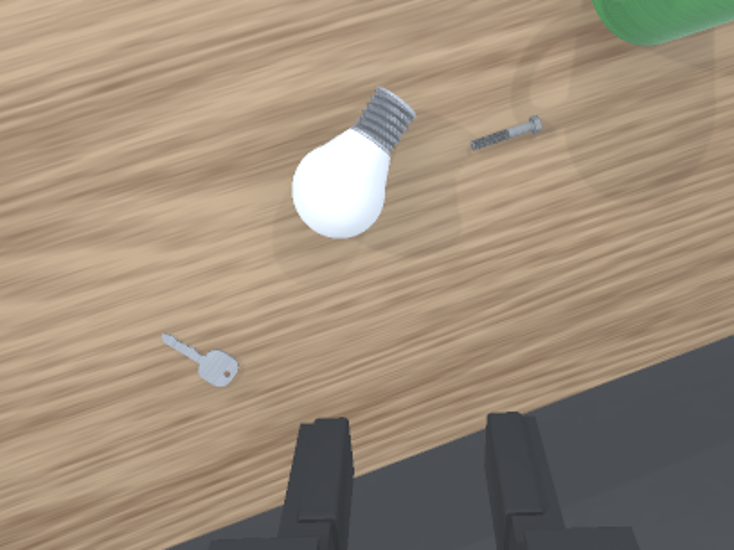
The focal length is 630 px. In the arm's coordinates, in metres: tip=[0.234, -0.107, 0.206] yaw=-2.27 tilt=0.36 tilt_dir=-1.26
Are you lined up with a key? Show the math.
Key: at (207, 363)
Where the gripper would land: (337, 283)
Offset right in the image: about -0.080 m
Offset up in the image: about -0.042 m
Image right, in the arm's axes = (cos(yaw), sin(yaw)) = (cos(-2.27), sin(-2.27)) = (-0.644, -0.765)
Image up, in the arm's axes = (-sin(yaw), cos(yaw)) = (0.765, -0.644)
Move = offset right * image right + offset up * image up = -0.080 * (-0.644, -0.765) + (-0.042) * (0.765, -0.644) = (0.019, 0.088) m
New position = tip + move = (0.234, -0.107) + (0.019, 0.088) = (0.253, -0.019) m
Length of the move = sqrt(0.019^2 + 0.088^2) = 0.090 m
Lined up (within 0.02 m)? 0.090 >= 0.02, so no
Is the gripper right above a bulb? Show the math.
Bulb: at (351, 169)
Where the gripper would land: (337, 283)
Offset right in the image: about 0.007 m
Offset up in the image: about 0.066 m
Image right, in the arm's axes = (cos(yaw), sin(yaw)) = (cos(-2.27), sin(-2.27)) = (-0.644, -0.765)
Image up, in the arm's axes = (-sin(yaw), cos(yaw)) = (0.765, -0.644)
Move = offset right * image right + offset up * image up = 0.007 * (-0.644, -0.765) + 0.066 * (0.765, -0.644) = (0.046, -0.048) m
New position = tip + move = (0.234, -0.107) + (0.046, -0.048) = (0.280, -0.155) m
Length of the move = sqrt(0.046^2 + (-0.048)^2) = 0.066 m
Lined up (within 0.02 m)? 0.066 >= 0.02, so no
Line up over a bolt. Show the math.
Bolt: at (508, 133)
Where the gripper would land: (337, 283)
Offset right in the image: about 0.104 m
Offset up in the image: about 0.083 m
Image right, in the arm's axes = (cos(yaw), sin(yaw)) = (cos(-2.27), sin(-2.27)) = (-0.644, -0.765)
Image up, in the arm's axes = (-sin(yaw), cos(yaw)) = (0.765, -0.644)
Move = offset right * image right + offset up * image up = 0.104 * (-0.644, -0.765) + 0.083 * (0.765, -0.644) = (-0.003, -0.133) m
New position = tip + move = (0.234, -0.107) + (-0.003, -0.133) = (0.231, -0.240) m
Length of the move = sqrt((-0.003)^2 + (-0.133)^2) = 0.133 m
Lined up before the move (within 0.02 m)? 0.133 >= 0.02, so no
